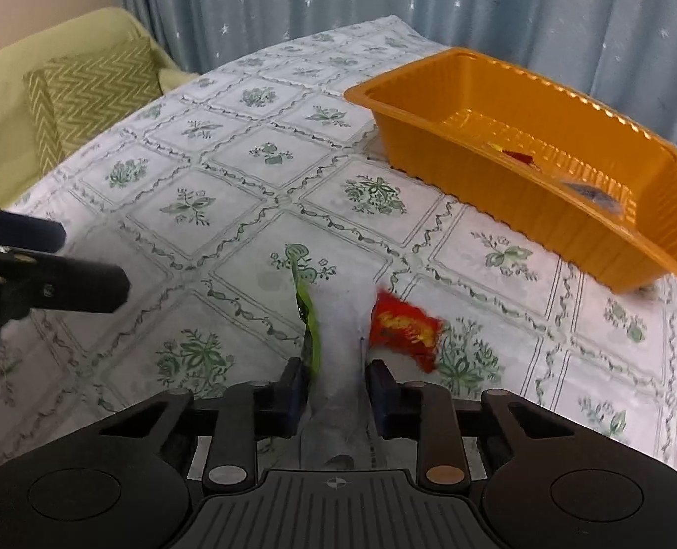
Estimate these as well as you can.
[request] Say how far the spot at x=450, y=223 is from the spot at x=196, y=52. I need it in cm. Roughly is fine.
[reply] approx 120 cm
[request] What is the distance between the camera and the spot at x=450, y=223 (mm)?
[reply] Around 248 mm.
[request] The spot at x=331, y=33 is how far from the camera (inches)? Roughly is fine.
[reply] 23 in from the camera.
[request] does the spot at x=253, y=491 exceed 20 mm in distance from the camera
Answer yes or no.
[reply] yes
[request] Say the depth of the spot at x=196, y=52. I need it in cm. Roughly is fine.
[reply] Estimated at 103 cm.
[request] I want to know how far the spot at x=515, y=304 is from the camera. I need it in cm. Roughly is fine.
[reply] The camera is 20 cm from the spot at x=515, y=304.
